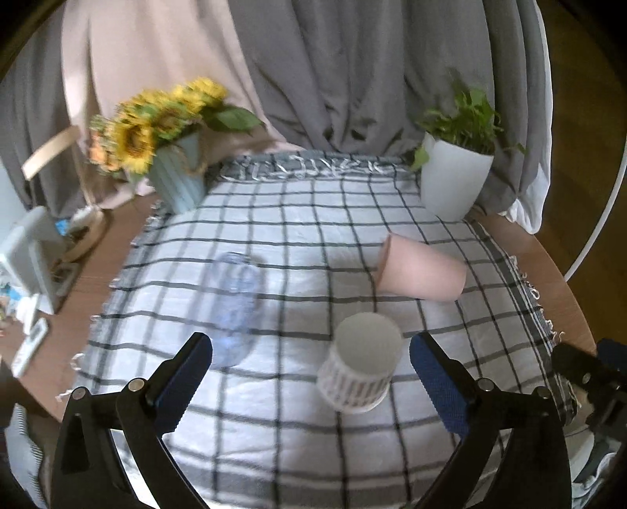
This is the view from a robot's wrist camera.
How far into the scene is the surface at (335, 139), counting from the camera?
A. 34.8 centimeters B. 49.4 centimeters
B
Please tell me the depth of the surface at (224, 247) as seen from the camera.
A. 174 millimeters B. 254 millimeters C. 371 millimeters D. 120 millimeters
C
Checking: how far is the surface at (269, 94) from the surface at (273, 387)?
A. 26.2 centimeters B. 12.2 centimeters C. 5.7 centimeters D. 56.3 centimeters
D
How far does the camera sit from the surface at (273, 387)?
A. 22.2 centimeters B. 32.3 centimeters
A
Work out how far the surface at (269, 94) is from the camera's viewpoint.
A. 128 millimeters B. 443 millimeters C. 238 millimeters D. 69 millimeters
B
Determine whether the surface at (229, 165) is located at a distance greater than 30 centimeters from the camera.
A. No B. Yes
B
